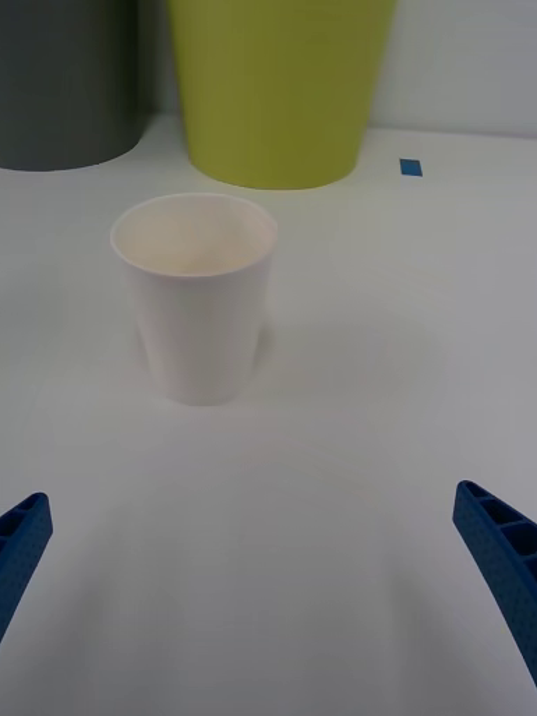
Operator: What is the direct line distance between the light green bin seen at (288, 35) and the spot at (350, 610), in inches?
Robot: Roughly 14.0 inches in a straight line.
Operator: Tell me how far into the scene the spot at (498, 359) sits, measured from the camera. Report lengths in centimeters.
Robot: Maybe 30.4 centimeters.
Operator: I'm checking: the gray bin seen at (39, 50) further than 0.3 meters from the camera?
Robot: yes
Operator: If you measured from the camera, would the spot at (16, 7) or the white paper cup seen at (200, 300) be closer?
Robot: The white paper cup seen at (200, 300) is nearer.
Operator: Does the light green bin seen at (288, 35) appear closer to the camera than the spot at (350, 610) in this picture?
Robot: no
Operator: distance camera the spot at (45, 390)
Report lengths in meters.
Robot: Looks like 0.269 meters.
